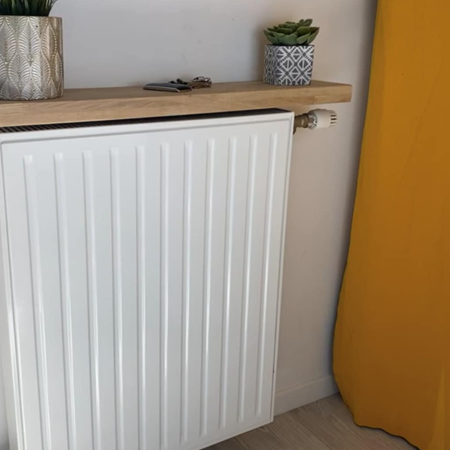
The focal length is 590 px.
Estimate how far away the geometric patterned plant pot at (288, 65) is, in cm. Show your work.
Opposite edges: (263, 64), (313, 64)
Actual size ~ 9.4 cm
Apparent size = 313 - 263 = 50 px
Distance from the camera = focal length * actual size / apparent size = 590 * 9.4 / 50 = 110.9 cm
